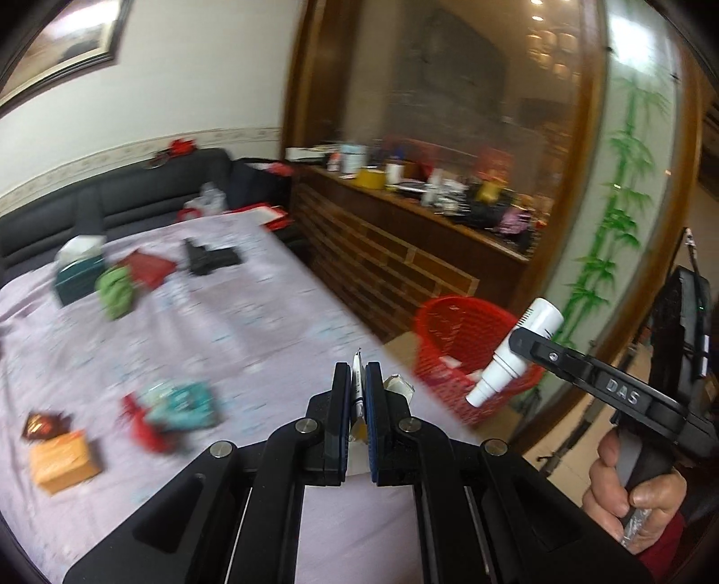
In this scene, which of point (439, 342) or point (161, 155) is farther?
point (161, 155)

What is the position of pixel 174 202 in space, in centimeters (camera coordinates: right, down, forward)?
(-97.5, -51.0, 116.1)

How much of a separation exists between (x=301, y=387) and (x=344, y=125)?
1.360 meters

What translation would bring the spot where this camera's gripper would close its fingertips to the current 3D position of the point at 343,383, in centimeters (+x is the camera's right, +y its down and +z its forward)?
(-0.5, -0.3, -2.9)

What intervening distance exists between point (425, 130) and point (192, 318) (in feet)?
2.922

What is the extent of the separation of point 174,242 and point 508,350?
0.654 m

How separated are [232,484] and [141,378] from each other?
317 mm

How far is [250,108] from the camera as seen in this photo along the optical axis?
135.2 centimetres

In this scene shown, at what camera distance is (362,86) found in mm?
1015

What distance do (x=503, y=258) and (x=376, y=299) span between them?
470 millimetres

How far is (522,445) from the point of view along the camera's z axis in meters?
0.633

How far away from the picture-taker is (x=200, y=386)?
0.846ft

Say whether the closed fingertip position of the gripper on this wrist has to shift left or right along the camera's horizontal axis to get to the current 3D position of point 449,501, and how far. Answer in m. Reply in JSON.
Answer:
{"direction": "right", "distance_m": 0.022}

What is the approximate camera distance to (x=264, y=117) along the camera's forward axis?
4.738ft

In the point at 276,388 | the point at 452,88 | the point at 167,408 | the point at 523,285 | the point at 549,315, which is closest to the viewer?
the point at 549,315

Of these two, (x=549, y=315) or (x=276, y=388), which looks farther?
(x=276, y=388)

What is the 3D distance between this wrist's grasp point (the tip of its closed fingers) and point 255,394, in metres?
0.205

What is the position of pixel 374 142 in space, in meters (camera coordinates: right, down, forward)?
(0.059, -0.589, 0.921)

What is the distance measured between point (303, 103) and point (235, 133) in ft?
1.899

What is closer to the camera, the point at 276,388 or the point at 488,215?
the point at 276,388

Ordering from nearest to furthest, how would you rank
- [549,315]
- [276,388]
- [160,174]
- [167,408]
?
[549,315] → [167,408] → [276,388] → [160,174]

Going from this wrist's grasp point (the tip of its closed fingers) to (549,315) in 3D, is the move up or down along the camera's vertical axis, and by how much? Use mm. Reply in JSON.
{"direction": "up", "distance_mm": 23}

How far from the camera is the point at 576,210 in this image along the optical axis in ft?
1.632

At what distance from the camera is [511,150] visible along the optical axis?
589 millimetres

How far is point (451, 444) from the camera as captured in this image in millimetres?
70

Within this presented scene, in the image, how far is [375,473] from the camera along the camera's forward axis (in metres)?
0.071

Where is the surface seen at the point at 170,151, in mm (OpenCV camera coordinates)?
(-1069, -842, 1139)
